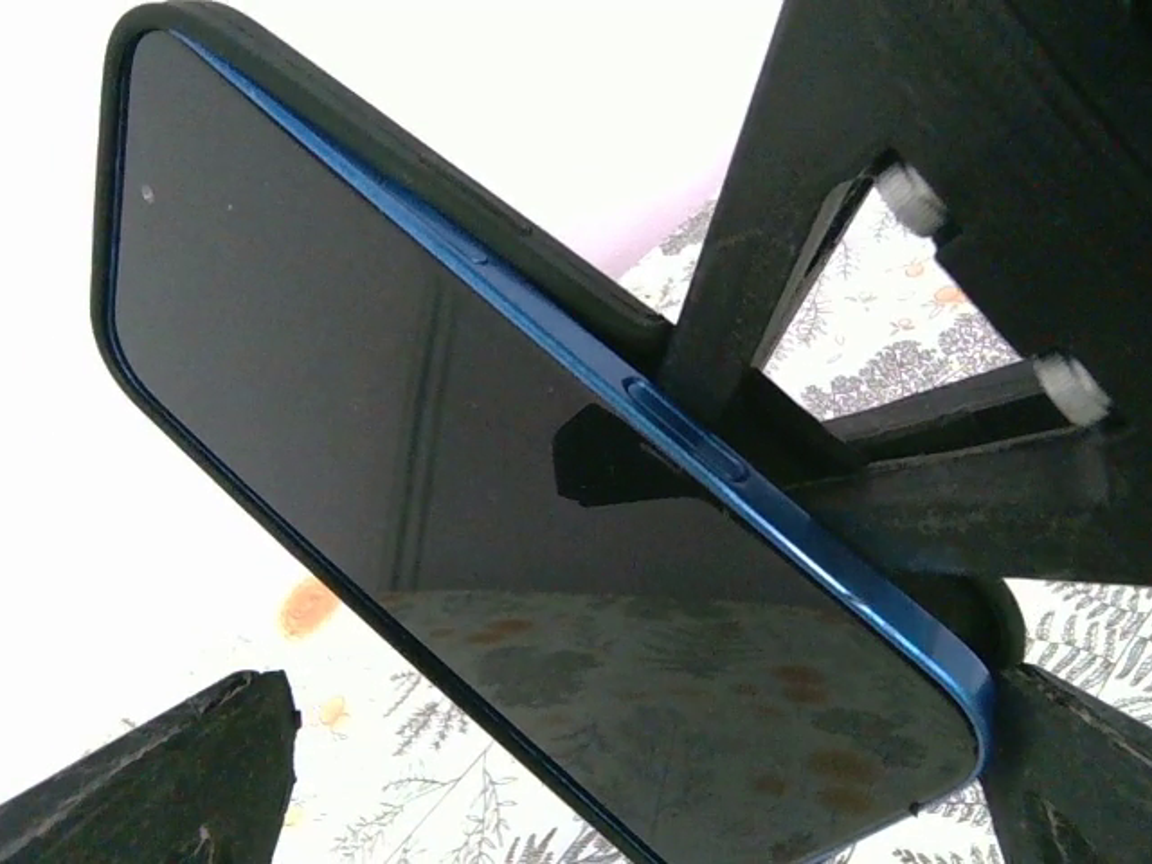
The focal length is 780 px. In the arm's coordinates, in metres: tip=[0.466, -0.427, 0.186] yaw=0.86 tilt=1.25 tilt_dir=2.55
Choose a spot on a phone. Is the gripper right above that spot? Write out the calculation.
Phone: at (686, 656)
Spot straight below the gripper: (694, 785)
Error right in the picture ~ 0.005 m
Error up in the picture ~ 0.010 m
Picture right, in the arm's axes = (cos(yaw), sin(yaw)) = (cos(0.86), sin(0.86)) = (0.652, 0.758)
Picture up, in the arm's axes = (-sin(yaw), cos(yaw)) = (-0.758, 0.652)
Move = error right * picture right + error up * picture up = 0.005 * (0.652, 0.758) + 0.010 * (-0.758, 0.652) = (-0.004, 0.010) m
Goal = tip + move = (0.466, -0.427) + (-0.004, 0.010) = (0.462, -0.417) m
Length of the move = sqrt((-0.004)**2 + 0.010**2) = 0.011 m
Lined up (within 0.02 m)? 0.011 < 0.02, so yes
